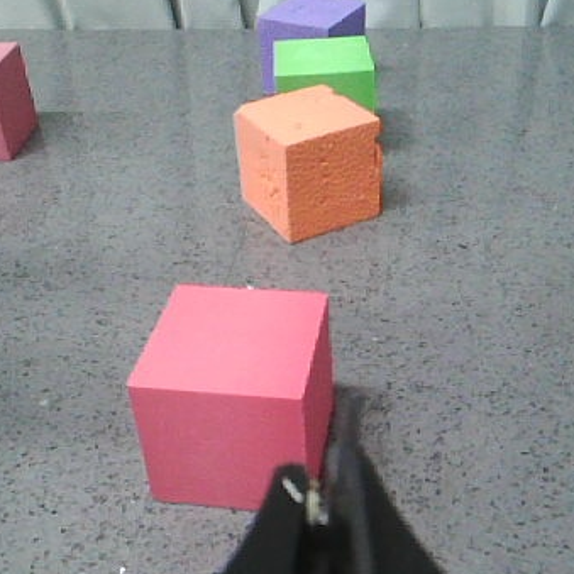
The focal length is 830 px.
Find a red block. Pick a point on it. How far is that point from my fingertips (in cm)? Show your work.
Where the fingertips would meet: pixel (330, 526), depth ~ 11.7 cm
Red block: pixel (231, 385), depth ~ 28.2 cm
Ahead = object depth - fingertip depth = 28.2 - 11.7 = 16.5 cm
Right of the fingertips ~ -3.0 cm
Down from the fingertips ~ -0.2 cm
Distance = sqrt(ahead**2 + right**2 + down**2) = sqrt(16.5**2 + (-3.0)**2 + (-0.2)**2) = 16.8 cm
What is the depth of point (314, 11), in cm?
60.3
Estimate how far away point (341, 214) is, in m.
0.47
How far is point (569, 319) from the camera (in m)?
0.40
